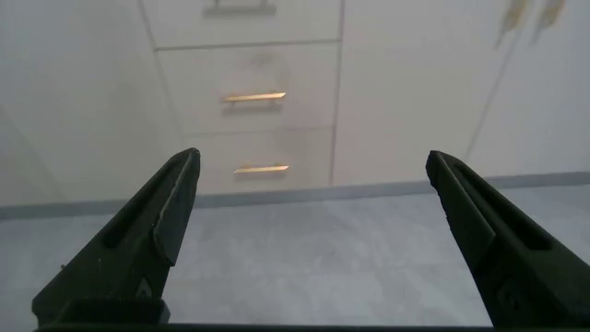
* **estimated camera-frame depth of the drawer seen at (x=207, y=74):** 68.2 cm
